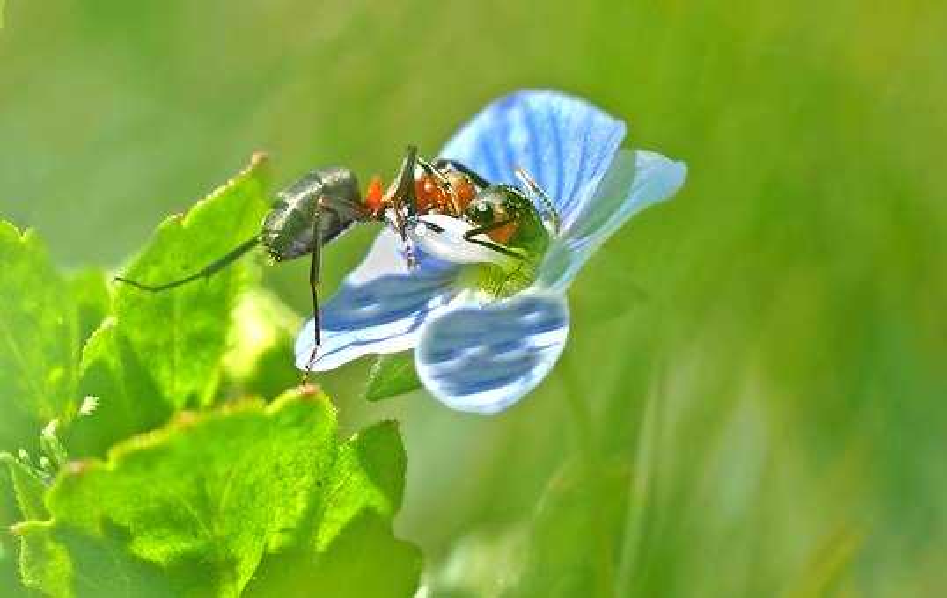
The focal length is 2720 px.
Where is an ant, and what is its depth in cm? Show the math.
Location: (393, 206)
Opposite edges: (118, 277), (544, 196)
Size in pixels = √((544 − 118)² + (277 − 196)²) = 434 px
Physical size ≈ 1.1 cm
Depth = focal length × physical size ÷ size in pixels = 2720 × 1.1 ÷ 434 = 6.9 cm
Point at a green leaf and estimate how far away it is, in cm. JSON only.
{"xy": [171, 320], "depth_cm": 6.1}
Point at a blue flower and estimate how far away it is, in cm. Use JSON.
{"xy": [521, 320], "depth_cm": 6.1}
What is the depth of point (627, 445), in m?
0.071
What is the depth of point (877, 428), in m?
0.077
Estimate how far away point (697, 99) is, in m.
0.084
